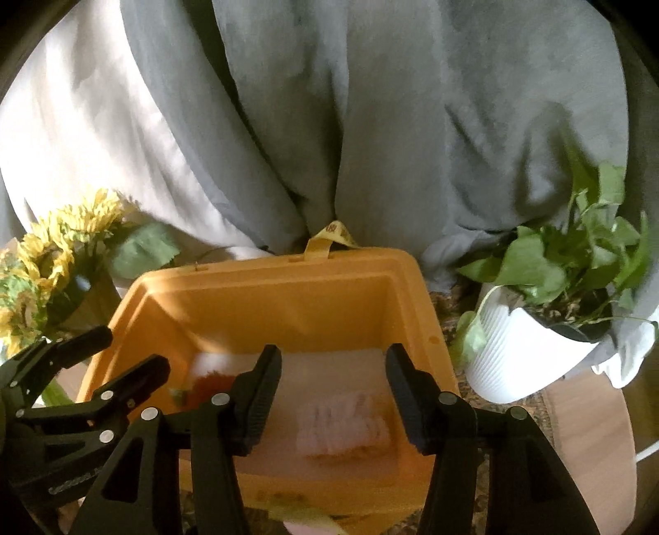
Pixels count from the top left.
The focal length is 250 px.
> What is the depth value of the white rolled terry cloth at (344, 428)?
7.7 inches
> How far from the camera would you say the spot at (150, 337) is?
8.7 inches
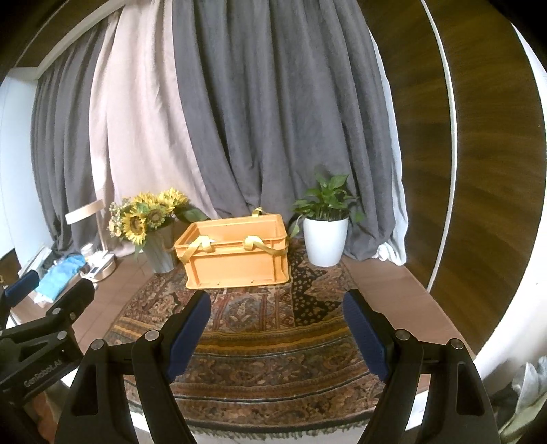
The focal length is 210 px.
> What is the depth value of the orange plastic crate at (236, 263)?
21.0 inches
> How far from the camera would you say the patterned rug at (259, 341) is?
15.2 inches
